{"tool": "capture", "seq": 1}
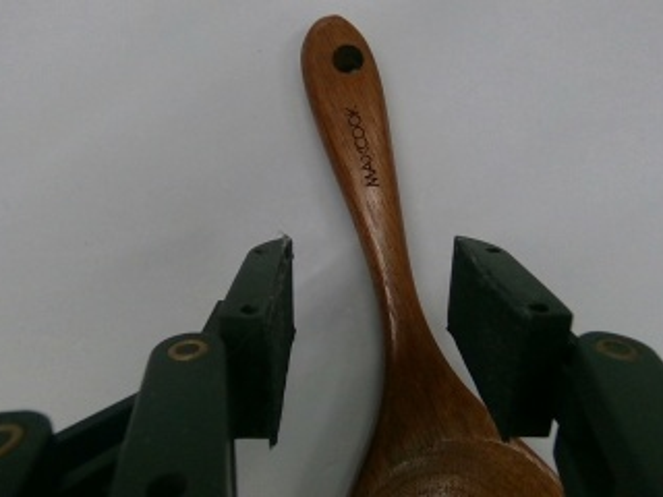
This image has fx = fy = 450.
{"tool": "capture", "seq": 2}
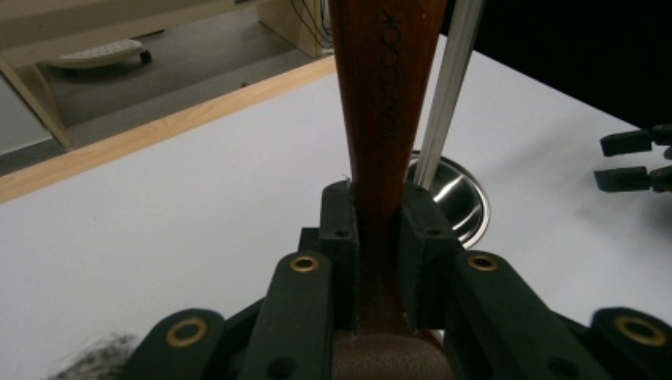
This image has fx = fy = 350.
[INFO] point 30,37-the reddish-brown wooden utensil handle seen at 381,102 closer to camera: the reddish-brown wooden utensil handle seen at 381,102
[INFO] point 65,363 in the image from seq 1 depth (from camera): 13.5cm
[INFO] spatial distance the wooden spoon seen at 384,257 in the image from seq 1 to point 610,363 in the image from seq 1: 7.2cm
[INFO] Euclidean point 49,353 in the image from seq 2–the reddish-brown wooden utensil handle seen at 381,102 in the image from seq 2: 33.4cm
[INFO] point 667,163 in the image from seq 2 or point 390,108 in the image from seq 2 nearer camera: point 390,108 in the image from seq 2
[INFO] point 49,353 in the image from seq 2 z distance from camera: 26.5cm
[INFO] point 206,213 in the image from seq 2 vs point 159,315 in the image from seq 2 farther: point 206,213 in the image from seq 2
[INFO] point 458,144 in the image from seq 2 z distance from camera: 42.3cm
